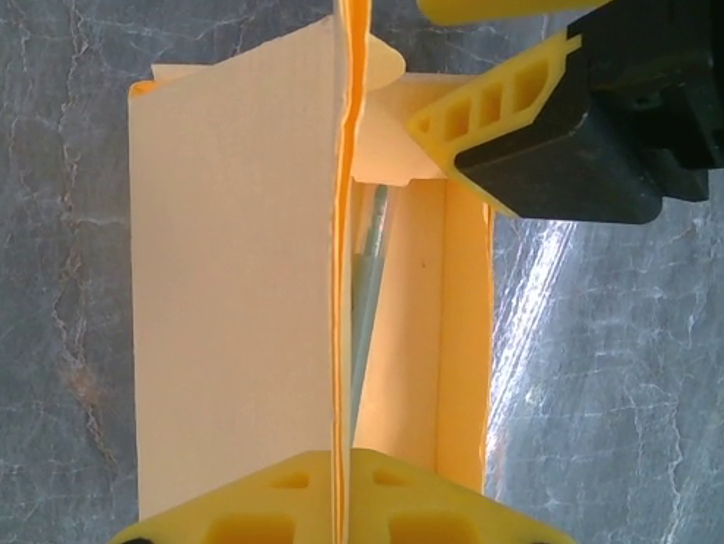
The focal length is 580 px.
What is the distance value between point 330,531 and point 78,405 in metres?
0.178

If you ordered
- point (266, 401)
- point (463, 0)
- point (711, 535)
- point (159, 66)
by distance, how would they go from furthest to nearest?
1. point (711, 535)
2. point (159, 66)
3. point (463, 0)
4. point (266, 401)

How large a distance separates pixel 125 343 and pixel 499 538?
0.179 metres

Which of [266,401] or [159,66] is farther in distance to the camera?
[159,66]

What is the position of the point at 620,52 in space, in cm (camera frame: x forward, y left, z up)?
(10.9, -4.8, 4.1)

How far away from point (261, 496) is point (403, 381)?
0.140m

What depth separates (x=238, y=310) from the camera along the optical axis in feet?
0.471

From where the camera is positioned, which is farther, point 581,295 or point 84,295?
point 581,295

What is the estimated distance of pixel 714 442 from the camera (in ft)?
0.879

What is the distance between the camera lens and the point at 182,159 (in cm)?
15.4

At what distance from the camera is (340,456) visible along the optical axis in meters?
0.072

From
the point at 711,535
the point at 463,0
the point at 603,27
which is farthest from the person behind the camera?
the point at 711,535

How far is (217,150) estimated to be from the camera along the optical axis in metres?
0.144

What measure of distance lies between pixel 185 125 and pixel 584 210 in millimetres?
108

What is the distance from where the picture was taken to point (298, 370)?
0.423 feet

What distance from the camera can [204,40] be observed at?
0.206 metres

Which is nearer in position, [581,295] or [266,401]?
[266,401]

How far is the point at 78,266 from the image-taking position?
20.5 centimetres

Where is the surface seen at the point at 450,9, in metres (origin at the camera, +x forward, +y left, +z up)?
(0.184, -0.028, 0.084)

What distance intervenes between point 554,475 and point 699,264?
0.111 metres

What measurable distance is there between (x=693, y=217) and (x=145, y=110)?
0.226m

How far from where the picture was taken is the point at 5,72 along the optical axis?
193 mm

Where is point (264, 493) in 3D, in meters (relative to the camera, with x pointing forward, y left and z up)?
(0.074, 0.013, -0.029)
